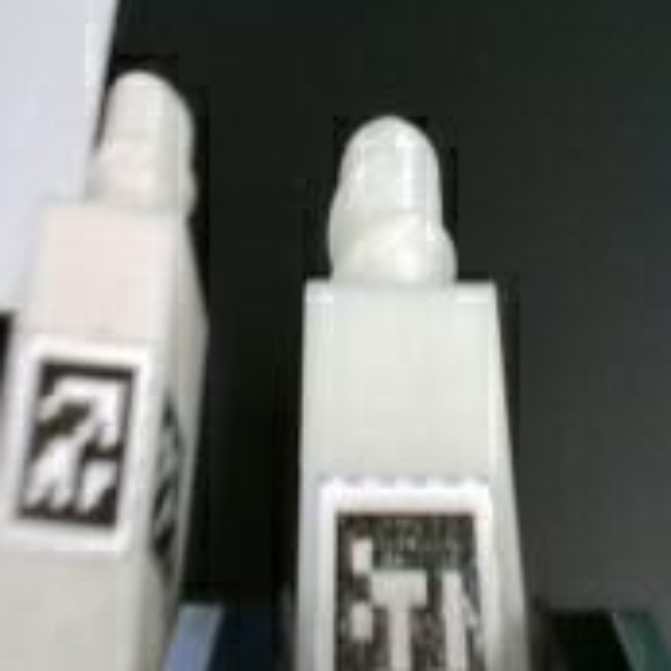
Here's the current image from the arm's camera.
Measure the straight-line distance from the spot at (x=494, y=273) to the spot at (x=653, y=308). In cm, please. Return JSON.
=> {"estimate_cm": 4.4}
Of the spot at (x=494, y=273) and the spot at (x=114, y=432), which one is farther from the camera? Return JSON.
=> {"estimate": "spot at (x=494, y=273)"}
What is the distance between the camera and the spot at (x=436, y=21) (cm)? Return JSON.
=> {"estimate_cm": 18.7}
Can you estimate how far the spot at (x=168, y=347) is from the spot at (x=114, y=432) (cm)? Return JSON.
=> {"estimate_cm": 1.4}
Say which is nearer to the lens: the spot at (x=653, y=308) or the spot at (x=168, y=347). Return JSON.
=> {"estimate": "spot at (x=168, y=347)"}
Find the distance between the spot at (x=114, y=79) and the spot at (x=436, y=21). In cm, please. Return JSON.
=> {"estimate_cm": 9.5}
